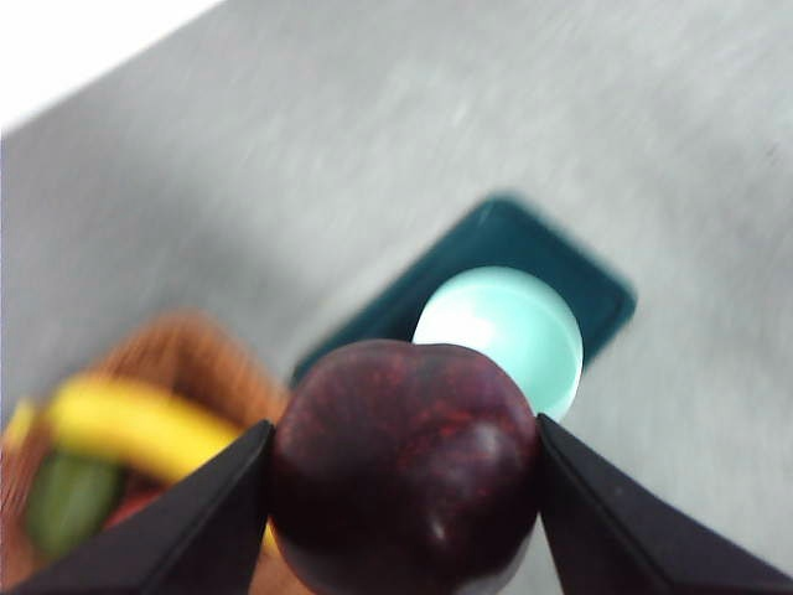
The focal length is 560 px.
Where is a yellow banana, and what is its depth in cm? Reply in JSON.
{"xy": [130, 422], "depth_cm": 35.6}
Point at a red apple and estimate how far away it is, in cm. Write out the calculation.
Pixel: (405, 451)
Edge pixels: (273, 467), (537, 467)
Size in pixels = 537 - 273 = 264 px
Real size ≈ 4.9 cm
Depth = focal length * real size / size in pixels = 560 * 4.9 / 264 = 10.4 cm
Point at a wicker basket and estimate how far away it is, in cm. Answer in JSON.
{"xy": [180, 352], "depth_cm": 40.1}
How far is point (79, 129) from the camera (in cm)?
52.3
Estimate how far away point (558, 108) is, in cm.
56.1
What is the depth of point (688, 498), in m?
0.425
